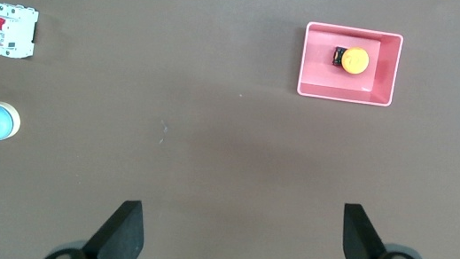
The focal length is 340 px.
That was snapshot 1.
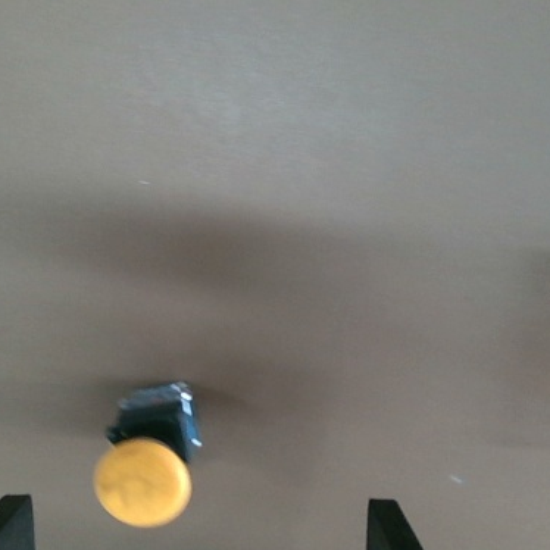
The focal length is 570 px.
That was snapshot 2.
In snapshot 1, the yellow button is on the right.
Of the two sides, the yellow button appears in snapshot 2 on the left.
